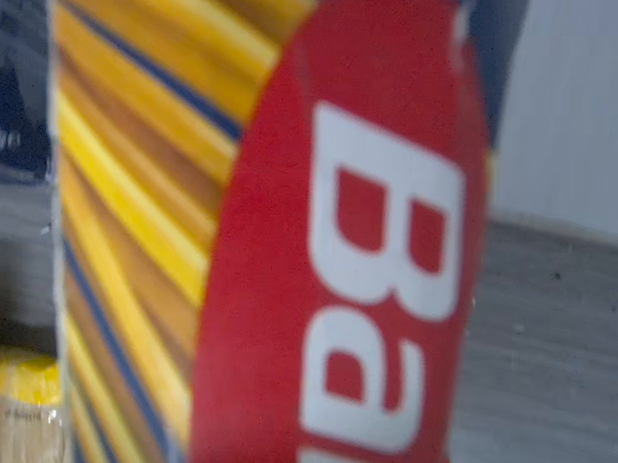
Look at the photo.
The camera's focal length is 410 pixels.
Operator: Does the point at (20, 281) fall at a range of less than 10 cm from the camera?
a) No b) Yes
Robot: a
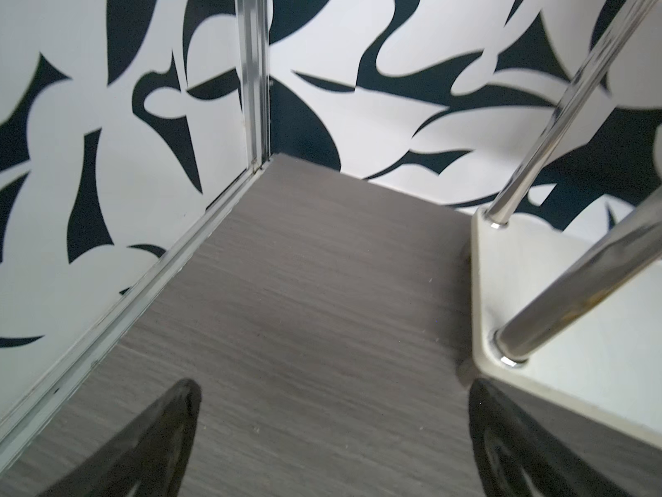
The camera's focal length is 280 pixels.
Operator: Does the point at (13, 120) fall at a range of less than 10 cm from the camera?
a) Yes b) No
Robot: b
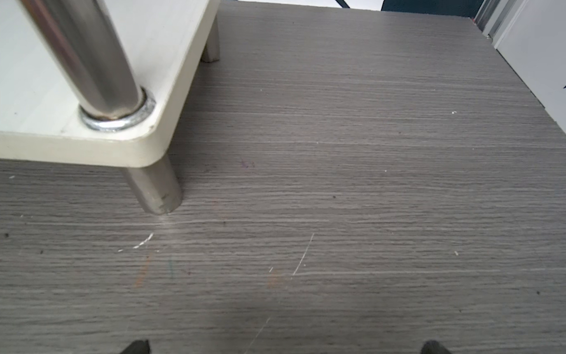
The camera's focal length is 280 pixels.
Operator: Does the point at (452, 243) fall at a range of less than 10 cm from the camera?
a) No b) Yes
Robot: a
